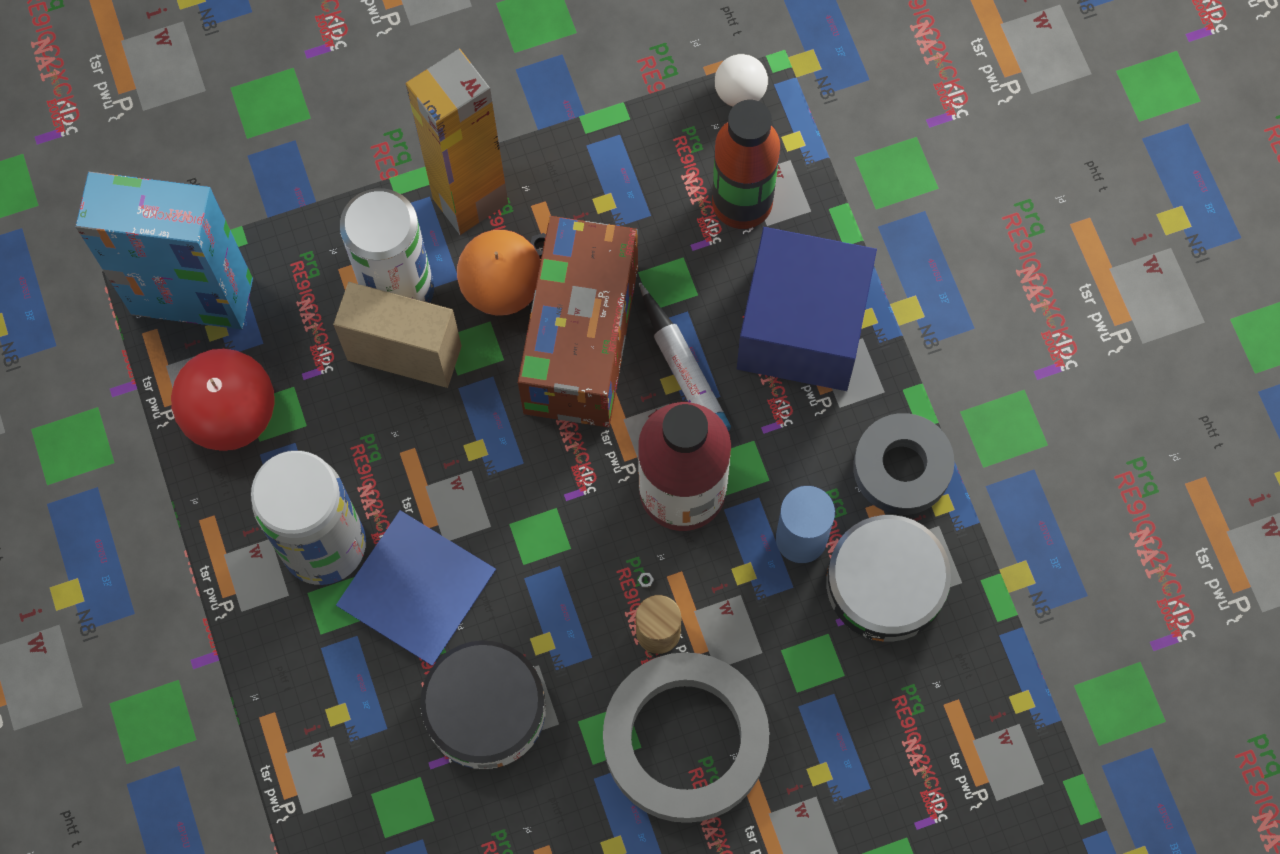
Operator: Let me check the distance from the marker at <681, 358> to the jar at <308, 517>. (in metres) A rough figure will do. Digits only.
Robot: 0.3
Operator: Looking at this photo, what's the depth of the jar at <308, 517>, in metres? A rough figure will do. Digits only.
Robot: 1.5
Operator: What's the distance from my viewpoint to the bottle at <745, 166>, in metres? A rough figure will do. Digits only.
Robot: 1.6
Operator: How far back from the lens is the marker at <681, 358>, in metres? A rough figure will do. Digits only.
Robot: 1.6
